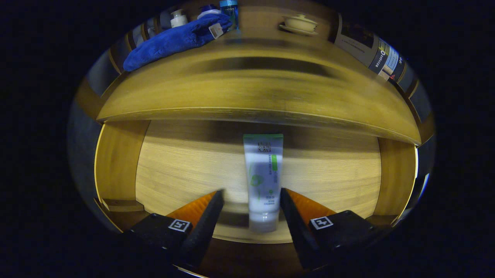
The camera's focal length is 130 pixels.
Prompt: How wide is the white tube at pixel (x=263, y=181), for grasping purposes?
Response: 3.7 cm

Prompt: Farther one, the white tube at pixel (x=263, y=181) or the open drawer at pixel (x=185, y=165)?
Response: the open drawer

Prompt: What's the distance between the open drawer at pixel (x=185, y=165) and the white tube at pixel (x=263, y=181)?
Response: 11.3 cm

